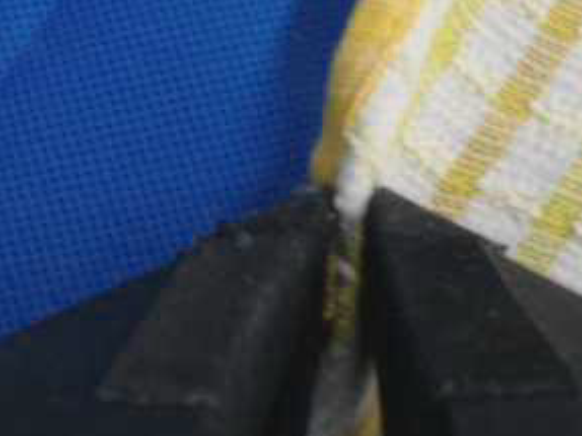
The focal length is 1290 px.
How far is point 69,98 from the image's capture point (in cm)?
17.0

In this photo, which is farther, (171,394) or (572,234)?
(572,234)

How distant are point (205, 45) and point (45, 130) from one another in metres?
0.024

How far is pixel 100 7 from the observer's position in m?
0.173

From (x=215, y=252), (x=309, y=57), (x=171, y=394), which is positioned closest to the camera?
(x=171, y=394)

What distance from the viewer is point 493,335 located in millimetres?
108

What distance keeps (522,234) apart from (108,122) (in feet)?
0.181

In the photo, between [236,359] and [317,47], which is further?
[317,47]

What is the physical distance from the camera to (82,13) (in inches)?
6.81

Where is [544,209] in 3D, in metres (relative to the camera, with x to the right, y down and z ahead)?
(0.032, -0.001, 0.160)

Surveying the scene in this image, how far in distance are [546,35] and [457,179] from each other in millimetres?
24

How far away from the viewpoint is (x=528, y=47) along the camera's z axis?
0.167m

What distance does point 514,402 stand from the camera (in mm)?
94

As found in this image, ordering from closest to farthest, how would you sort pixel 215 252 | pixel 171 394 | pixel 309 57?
pixel 171 394
pixel 215 252
pixel 309 57

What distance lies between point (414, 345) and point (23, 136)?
0.258ft

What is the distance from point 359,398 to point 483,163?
0.115 ft

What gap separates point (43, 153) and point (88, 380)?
0.074 m

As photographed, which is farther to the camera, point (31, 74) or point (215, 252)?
point (31, 74)

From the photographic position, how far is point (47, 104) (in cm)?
17.0

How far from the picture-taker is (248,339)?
11.2cm

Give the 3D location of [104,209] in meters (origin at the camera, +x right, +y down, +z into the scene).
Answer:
(-0.024, -0.001, 0.165)

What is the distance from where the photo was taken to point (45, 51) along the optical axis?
0.172 metres

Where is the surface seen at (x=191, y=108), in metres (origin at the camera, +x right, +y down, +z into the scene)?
(-0.013, -0.014, 0.169)
